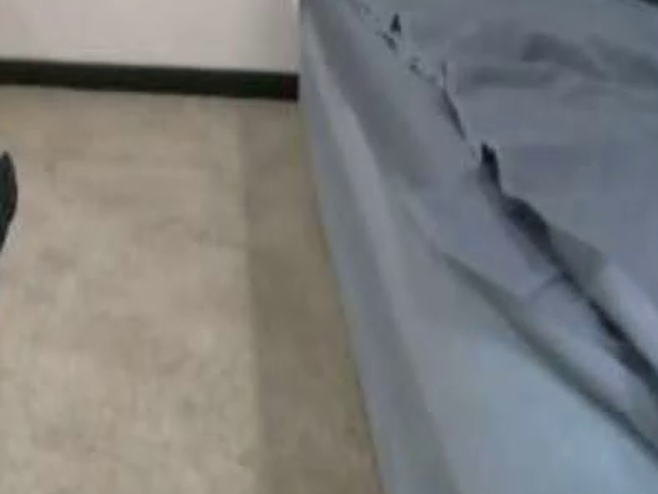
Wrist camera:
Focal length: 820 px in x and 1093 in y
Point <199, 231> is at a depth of 126.9 centimetres.
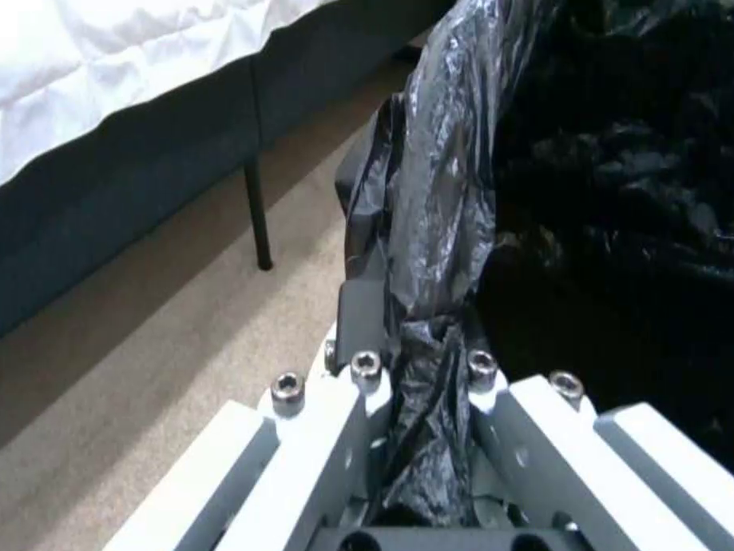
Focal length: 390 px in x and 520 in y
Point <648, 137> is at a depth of 18.1 centimetres.
